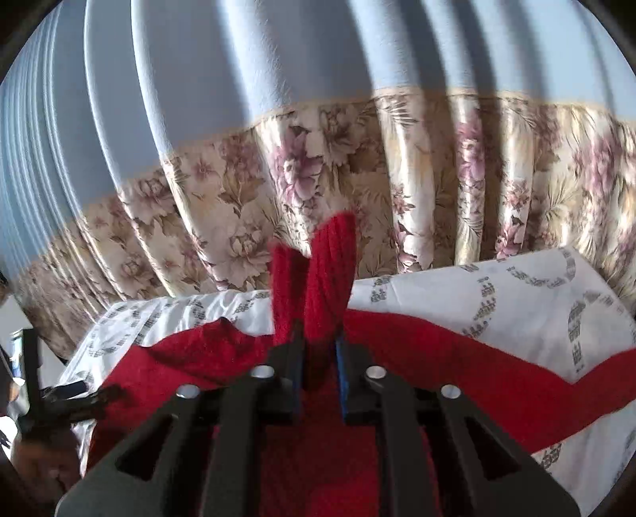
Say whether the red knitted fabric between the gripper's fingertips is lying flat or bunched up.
bunched up
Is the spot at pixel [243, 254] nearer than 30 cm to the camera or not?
No
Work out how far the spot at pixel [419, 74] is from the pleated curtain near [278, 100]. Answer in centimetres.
~22.1 cm
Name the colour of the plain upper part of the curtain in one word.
Blue
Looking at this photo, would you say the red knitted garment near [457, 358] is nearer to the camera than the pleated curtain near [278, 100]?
Yes
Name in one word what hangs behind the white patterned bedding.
Curtain
